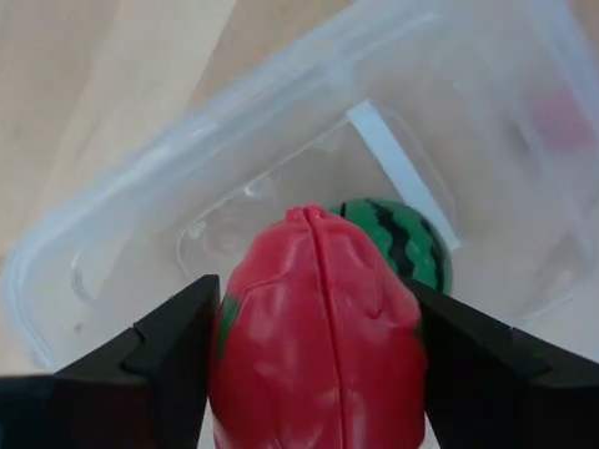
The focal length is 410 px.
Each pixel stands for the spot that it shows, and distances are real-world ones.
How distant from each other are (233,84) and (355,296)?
135 millimetres

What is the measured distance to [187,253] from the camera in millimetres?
195

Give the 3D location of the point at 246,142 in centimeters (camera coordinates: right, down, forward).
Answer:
(-2.5, -3.8, 18.7)

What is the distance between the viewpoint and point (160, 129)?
7.27 inches

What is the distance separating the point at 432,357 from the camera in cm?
8.7

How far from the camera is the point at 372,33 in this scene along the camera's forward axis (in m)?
0.181

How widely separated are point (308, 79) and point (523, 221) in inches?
4.77

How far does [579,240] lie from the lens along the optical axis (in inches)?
7.82

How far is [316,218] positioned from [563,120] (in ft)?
0.522

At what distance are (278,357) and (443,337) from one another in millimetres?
33

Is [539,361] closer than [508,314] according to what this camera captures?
Yes

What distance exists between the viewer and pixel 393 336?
0.081 metres

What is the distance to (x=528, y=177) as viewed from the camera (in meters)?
0.193

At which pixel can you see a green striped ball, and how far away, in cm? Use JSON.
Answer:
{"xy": [398, 237], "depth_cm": 14.9}

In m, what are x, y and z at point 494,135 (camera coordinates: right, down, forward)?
(0.089, -0.041, 0.190)

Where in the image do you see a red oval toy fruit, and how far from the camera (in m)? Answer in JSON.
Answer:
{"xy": [317, 331], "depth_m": 0.077}

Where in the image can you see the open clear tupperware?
(97, 270)

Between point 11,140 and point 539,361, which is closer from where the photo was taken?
point 539,361

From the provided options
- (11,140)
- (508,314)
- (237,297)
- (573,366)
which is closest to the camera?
(573,366)

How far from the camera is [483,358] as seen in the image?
7.0 cm
